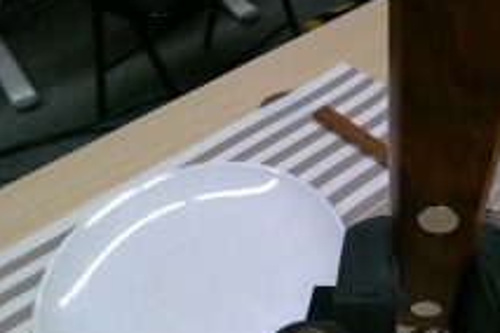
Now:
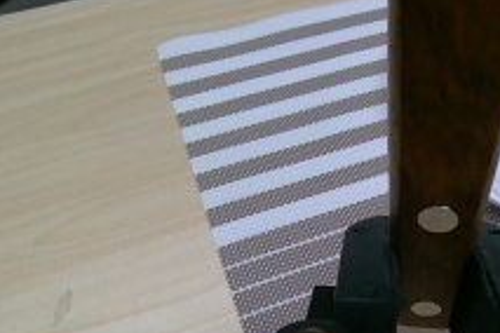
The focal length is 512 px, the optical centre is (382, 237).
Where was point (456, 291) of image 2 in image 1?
on the gripper
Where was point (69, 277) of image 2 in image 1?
out of view
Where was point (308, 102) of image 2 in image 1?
out of view
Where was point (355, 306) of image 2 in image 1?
on the gripper
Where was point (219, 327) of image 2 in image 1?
out of view
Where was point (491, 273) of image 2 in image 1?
on the gripper
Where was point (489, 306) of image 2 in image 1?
on the gripper
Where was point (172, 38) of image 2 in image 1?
out of view
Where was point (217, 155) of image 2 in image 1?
out of view
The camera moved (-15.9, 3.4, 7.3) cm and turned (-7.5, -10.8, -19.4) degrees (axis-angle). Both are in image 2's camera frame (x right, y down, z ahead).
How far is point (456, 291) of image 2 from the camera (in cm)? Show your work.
In image 1: it moves with the camera, so can't triangulate
Estimated depth ≈ 9.6 cm
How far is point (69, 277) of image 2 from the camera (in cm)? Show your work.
In image 1: out of view, so can't triangulate
Estimated depth ≈ 22.7 cm
